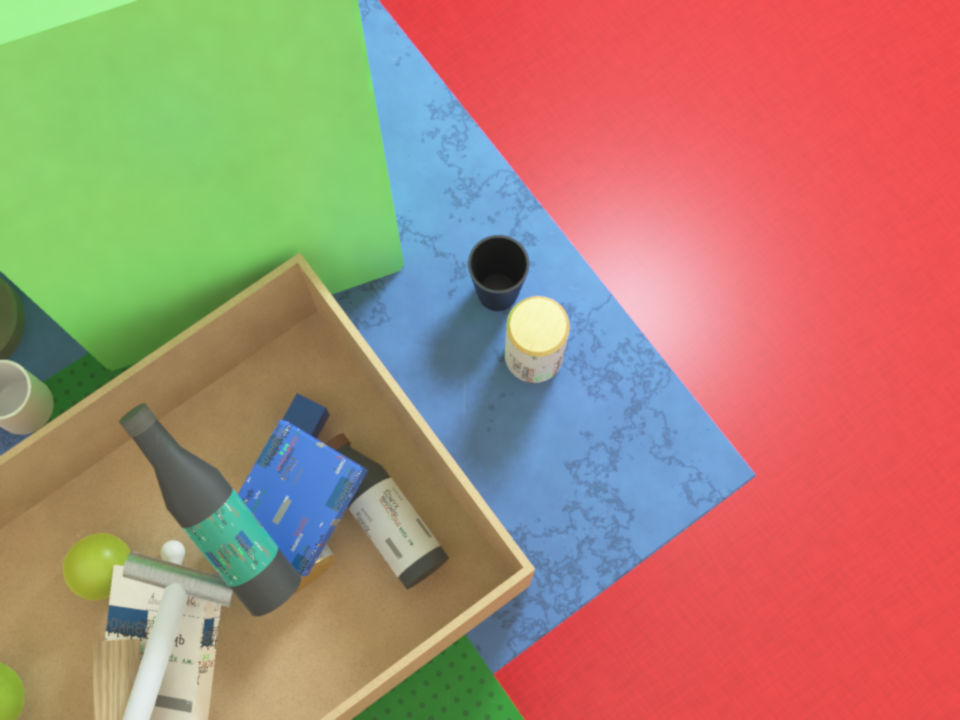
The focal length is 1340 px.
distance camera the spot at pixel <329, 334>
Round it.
5 feet.
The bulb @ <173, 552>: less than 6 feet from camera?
Yes.
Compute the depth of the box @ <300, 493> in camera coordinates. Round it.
4 feet.
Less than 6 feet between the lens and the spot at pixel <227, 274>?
Yes.
